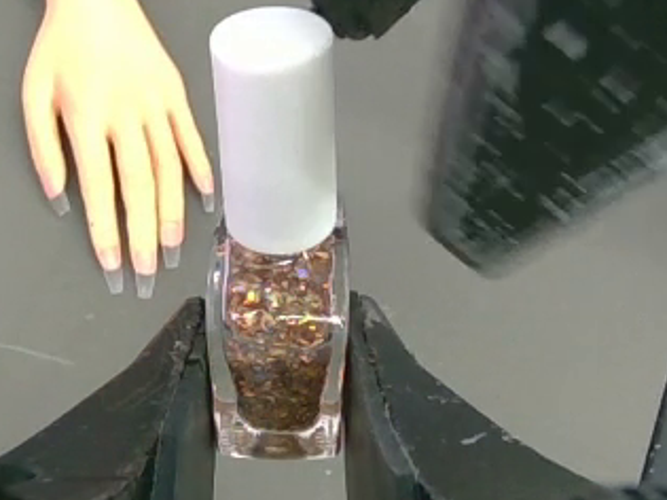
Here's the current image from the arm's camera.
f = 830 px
From where this photo was taken, how far away is the surface at [460, 179]? A rough figure will do. Answer: 8cm
Now find how far the surface at [505, 481] is from the surface at [265, 187]. A rough figure will do. Answer: 5cm
Tell me which of the surface at [409, 206] and the surface at [265, 187] is more distant from the lens. Answer: the surface at [409, 206]
Tell me how far into the scene the surface at [11, 354] sits, measured from the camera. A rough figure will do. Answer: 40cm
Tell me how far into the scene the surface at [145, 426] sits, measured from the camera. A rough figure will do. Answer: 9cm
Going by depth from the camera, is the surface at [329, 301] the nearer one relative to the surface at [505, 481]? Answer: no
how far is the surface at [460, 179] from the surface at [329, 301] in real life
A rough figure will do. Answer: 4cm
Find the real distance, not the image one, between the surface at [409, 206] and the surface at [145, 426]. A rough figure will do. Answer: 37cm
